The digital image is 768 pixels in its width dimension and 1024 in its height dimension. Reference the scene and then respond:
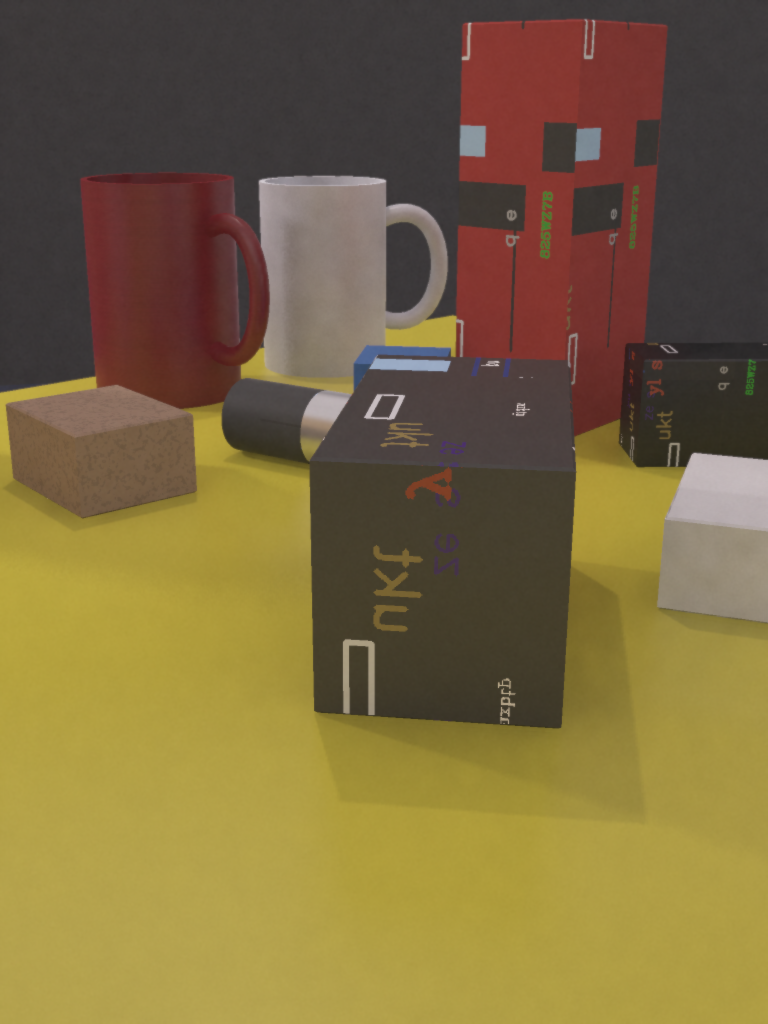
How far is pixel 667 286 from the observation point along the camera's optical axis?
137.45 inches

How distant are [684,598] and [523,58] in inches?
10.60

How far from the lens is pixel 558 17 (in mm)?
3190

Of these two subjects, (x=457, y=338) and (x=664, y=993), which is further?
(x=457, y=338)

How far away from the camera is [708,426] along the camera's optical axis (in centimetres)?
52.9

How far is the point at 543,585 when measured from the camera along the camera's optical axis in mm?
306

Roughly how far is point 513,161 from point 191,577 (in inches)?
10.04

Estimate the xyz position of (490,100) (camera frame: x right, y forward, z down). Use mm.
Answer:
(48, 548, -185)

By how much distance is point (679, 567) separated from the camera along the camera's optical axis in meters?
0.385

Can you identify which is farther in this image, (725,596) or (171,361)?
(171,361)

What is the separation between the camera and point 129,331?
0.614 metres

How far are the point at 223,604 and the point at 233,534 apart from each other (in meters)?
0.064

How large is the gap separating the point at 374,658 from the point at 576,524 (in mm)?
169

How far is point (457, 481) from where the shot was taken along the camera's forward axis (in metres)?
0.300

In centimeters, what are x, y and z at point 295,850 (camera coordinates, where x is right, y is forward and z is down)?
(-2.0, 26.9, 7.5)

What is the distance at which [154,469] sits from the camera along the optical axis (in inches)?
19.11
